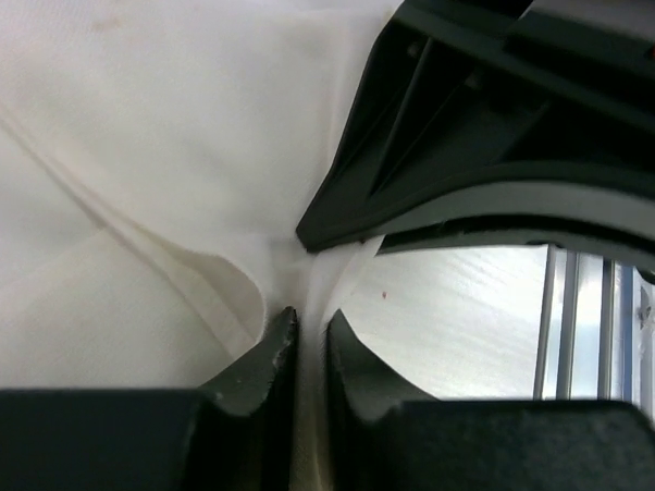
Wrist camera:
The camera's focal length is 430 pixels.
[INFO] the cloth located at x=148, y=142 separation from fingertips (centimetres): 8
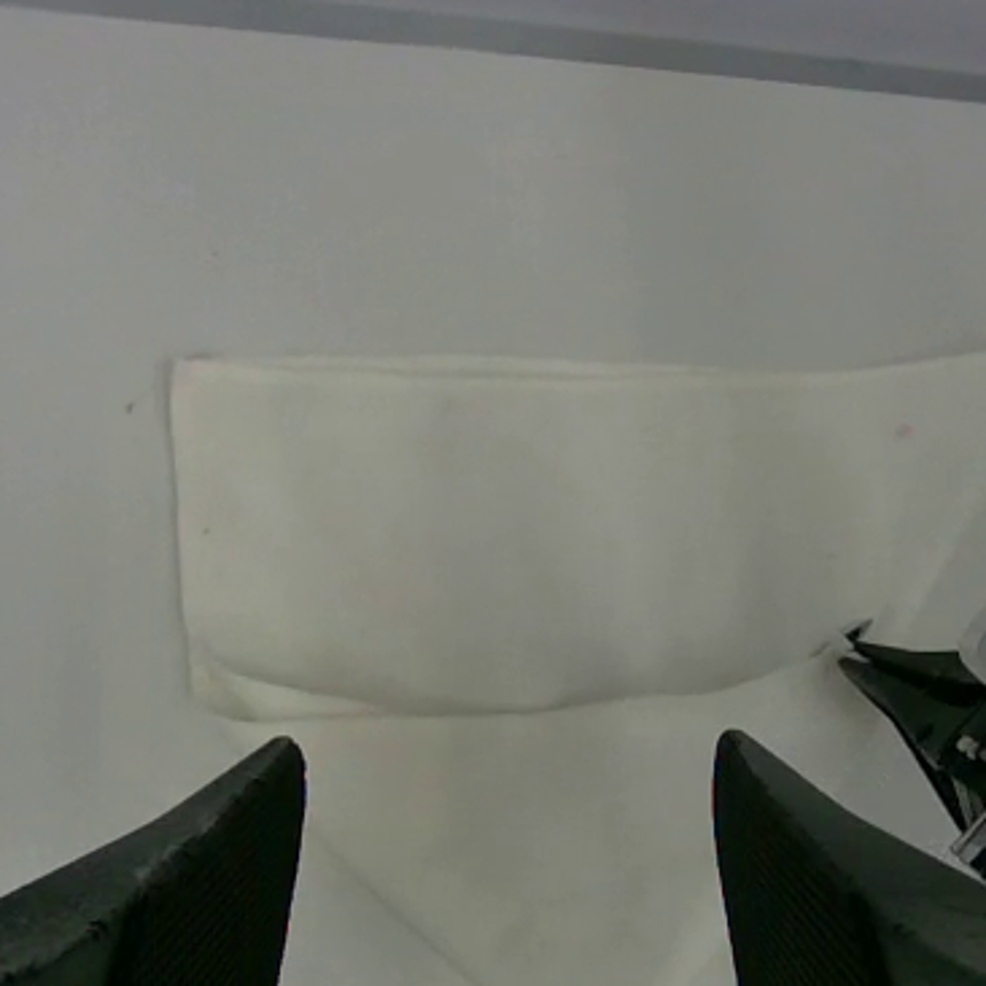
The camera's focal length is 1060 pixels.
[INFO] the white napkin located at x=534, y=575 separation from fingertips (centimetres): 34
